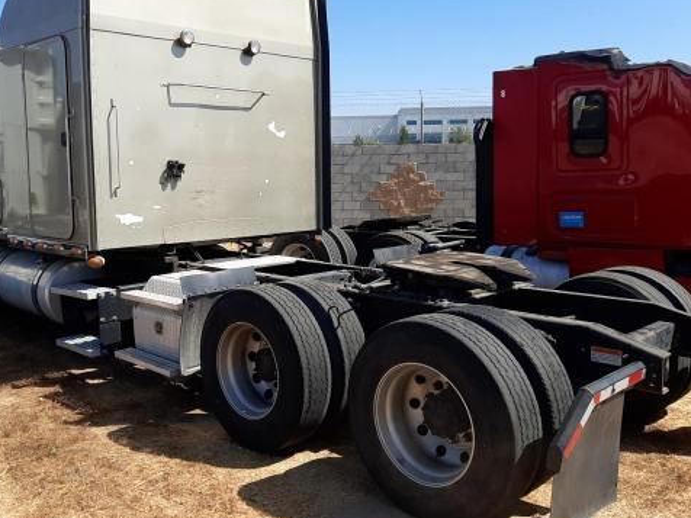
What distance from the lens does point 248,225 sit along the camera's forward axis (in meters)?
7.22

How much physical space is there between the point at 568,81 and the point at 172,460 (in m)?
5.14

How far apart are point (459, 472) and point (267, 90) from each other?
4.40 metres

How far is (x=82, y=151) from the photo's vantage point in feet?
19.8

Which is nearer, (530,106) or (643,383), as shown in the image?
(643,383)

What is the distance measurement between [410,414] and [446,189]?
35.7 feet

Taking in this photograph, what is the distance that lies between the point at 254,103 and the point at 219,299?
260 centimetres

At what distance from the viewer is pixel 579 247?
7.65m

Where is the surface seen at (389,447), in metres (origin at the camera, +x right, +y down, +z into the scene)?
(0.22, 0.95, 4.02)

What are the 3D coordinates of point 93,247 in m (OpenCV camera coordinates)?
(-1.96, -0.09, 6.10)

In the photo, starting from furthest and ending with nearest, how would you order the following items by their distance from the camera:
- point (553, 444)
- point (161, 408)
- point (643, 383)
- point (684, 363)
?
point (161, 408) > point (684, 363) > point (643, 383) > point (553, 444)

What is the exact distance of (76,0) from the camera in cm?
587

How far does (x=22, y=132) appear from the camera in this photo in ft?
22.6

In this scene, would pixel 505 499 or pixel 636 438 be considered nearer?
pixel 505 499

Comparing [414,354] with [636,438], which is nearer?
[414,354]

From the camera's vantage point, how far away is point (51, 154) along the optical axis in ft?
21.2

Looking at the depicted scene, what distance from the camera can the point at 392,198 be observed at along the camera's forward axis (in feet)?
49.6

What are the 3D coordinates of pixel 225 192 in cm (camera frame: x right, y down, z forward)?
(-106, -59, 698)

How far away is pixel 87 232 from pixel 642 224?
485cm

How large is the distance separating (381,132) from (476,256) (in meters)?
41.1

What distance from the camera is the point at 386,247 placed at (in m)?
9.17

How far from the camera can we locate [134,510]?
3.99 meters

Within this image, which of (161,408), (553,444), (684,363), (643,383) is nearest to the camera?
(553,444)
